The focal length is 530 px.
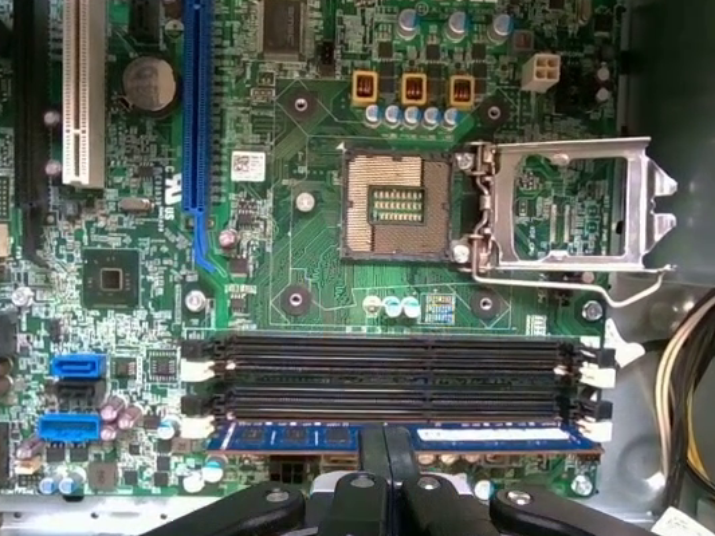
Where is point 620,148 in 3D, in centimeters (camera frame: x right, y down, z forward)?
(9.4, -4.3, 19.1)

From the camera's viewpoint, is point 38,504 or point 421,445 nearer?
point 421,445

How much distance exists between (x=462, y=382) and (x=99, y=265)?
0.149m

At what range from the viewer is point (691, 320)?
0.679 ft

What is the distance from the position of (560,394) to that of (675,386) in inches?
2.05

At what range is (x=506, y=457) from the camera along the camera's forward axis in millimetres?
207

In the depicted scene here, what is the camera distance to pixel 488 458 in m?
0.207

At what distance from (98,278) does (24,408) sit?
0.060 m

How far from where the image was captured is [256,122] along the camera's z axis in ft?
0.670

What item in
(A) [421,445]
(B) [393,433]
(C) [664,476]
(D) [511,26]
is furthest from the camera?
(C) [664,476]

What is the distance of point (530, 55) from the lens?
0.209m

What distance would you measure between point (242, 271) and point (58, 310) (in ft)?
0.241

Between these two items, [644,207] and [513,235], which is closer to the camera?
[644,207]

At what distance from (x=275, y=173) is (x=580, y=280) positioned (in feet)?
0.409

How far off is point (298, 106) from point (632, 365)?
6.90 inches

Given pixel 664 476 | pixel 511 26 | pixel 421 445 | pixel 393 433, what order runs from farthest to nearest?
pixel 664 476 → pixel 511 26 → pixel 421 445 → pixel 393 433

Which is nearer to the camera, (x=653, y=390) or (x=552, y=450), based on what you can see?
(x=552, y=450)

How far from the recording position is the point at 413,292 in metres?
0.210

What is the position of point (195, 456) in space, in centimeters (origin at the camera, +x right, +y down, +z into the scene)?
(-6.5, 7.5, 20.7)

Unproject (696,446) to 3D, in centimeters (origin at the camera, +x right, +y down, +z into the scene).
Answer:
(14.8, 7.8, 23.0)

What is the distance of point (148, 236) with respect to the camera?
0.203 m

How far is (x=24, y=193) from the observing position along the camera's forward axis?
0.191 meters

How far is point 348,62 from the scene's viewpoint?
205 millimetres
